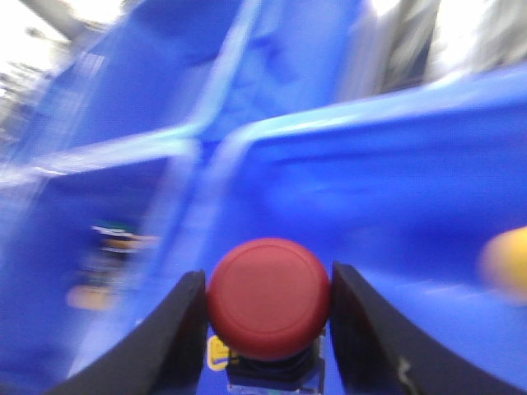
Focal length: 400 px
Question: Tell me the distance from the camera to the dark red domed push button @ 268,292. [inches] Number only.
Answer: 4.3

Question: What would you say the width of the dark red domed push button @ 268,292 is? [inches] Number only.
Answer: 1.3

